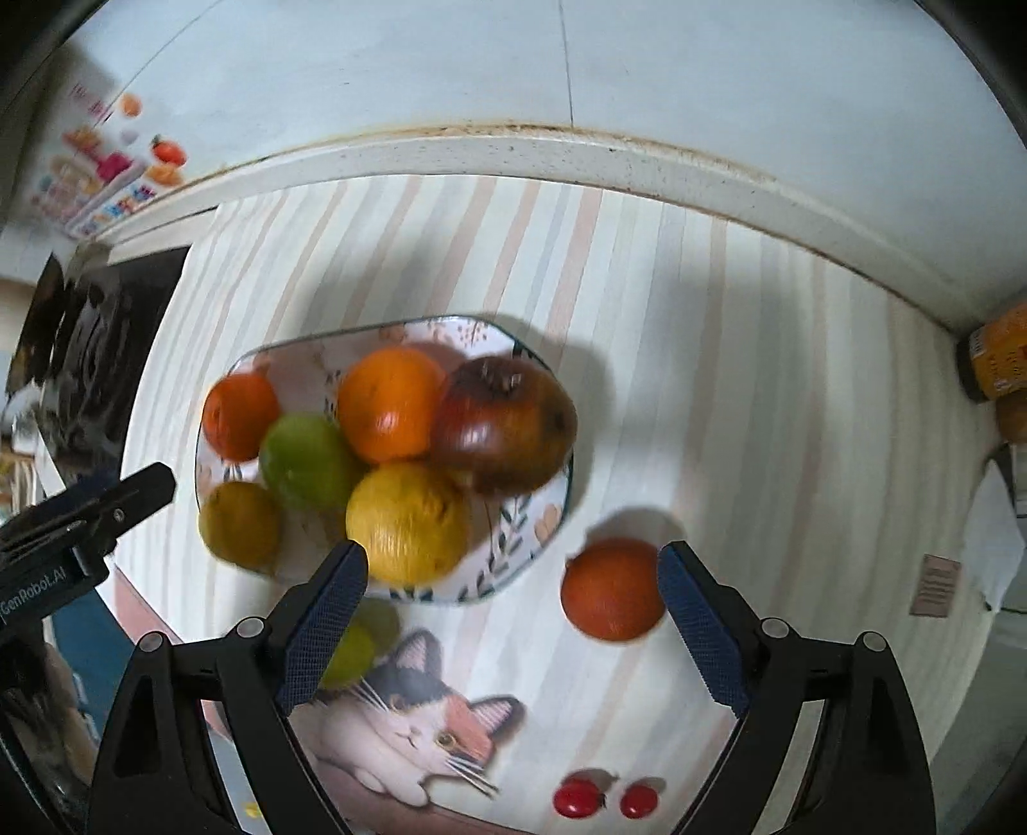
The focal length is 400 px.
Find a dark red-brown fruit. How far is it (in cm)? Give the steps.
Position in the image: (504, 424)
Edges: (483, 494), (526, 358)
Apparent size = sqrt((526 - 483)**2 + (494 - 358)**2) = 143 px
Actual size ~ 5.9 cm
Distance = focal length * actual size / apparent size = 400 * 5.9 / 143 = 16.5 cm
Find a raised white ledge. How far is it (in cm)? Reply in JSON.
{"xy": [514, 155], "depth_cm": 23.4}
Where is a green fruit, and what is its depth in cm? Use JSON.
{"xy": [360, 643], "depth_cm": 19.2}
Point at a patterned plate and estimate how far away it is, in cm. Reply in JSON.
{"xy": [546, 514], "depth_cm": 19.4}
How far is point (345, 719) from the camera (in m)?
0.214
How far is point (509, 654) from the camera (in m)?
0.208
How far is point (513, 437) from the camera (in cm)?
15.3
